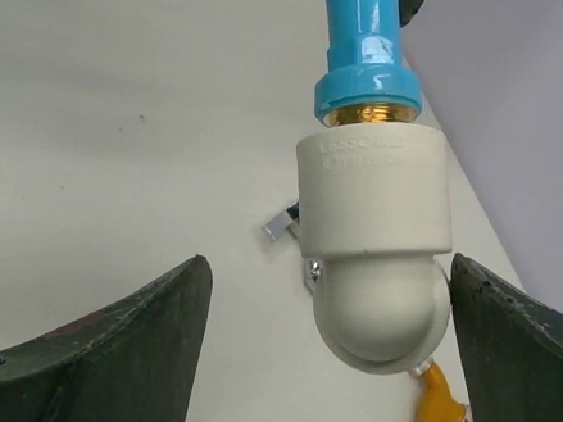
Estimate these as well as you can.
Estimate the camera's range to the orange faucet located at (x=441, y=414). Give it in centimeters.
Approximately 41.9 centimeters.

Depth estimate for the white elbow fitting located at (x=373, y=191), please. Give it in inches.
Approximately 4.3 inches.

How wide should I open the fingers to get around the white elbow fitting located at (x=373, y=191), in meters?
Approximately 0.035 meters.

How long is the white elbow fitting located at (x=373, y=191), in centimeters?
Approximately 5.9 centimeters.

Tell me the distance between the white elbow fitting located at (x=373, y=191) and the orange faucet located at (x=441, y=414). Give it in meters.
Approximately 0.366 meters.

